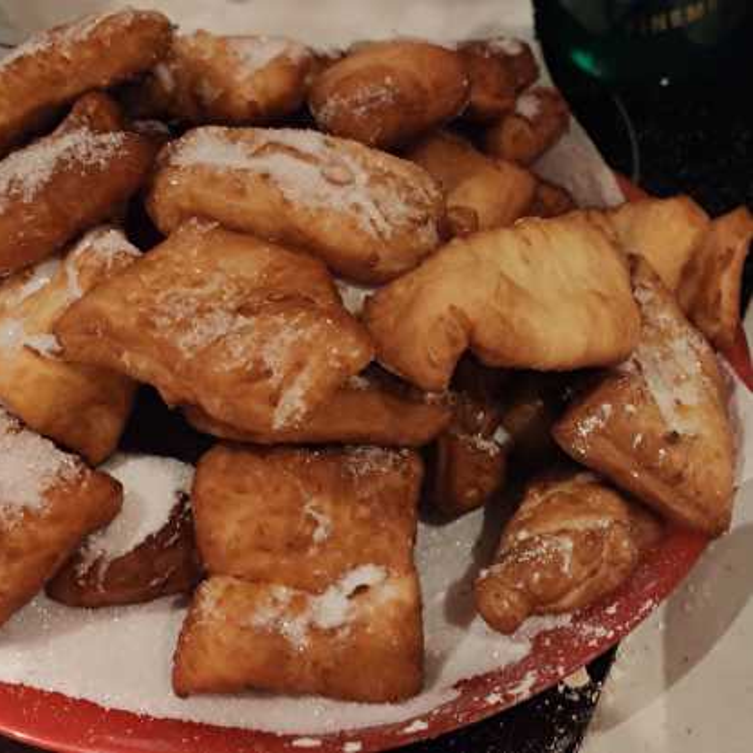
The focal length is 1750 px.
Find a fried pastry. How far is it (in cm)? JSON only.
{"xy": [223, 327], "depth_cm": 47.7}
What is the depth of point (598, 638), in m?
0.491
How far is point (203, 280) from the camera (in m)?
0.488
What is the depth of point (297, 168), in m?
0.511
